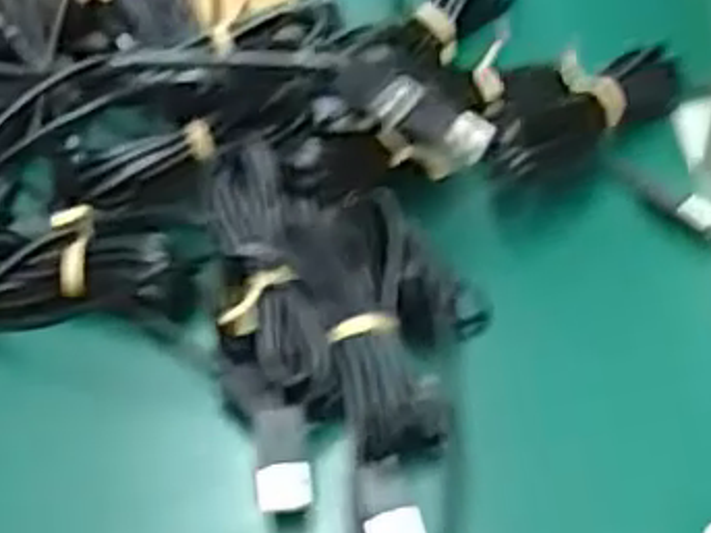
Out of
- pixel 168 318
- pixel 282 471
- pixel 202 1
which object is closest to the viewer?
pixel 282 471

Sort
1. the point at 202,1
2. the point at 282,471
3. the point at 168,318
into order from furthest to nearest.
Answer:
the point at 202,1 → the point at 168,318 → the point at 282,471

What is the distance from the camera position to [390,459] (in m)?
0.366

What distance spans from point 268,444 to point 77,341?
8.2cm

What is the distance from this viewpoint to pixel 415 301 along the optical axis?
0.388 m

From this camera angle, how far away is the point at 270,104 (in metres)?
0.404

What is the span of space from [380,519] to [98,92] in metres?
0.173

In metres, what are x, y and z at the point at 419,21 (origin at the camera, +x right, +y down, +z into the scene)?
(0.025, -0.097, 0.489)

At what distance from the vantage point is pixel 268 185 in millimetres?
388

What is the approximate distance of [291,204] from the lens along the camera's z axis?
1.259ft

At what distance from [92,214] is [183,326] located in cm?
4.9

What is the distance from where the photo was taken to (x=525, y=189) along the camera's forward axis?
0.434 m

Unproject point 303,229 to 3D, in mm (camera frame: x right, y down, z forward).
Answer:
(-16, -12, 383)

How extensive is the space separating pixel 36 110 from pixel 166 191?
53 millimetres

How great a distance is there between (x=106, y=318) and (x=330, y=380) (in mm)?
82

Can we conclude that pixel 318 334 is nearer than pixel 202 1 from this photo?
Yes

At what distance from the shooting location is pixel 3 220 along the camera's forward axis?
41.3 cm

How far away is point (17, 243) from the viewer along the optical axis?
41.1 centimetres

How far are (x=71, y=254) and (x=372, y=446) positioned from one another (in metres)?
0.121

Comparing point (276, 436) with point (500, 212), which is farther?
point (500, 212)

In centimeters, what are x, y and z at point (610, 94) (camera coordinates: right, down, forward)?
(9.0, -6.1, 43.8)

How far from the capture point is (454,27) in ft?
1.576

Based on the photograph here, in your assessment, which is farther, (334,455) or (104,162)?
(104,162)
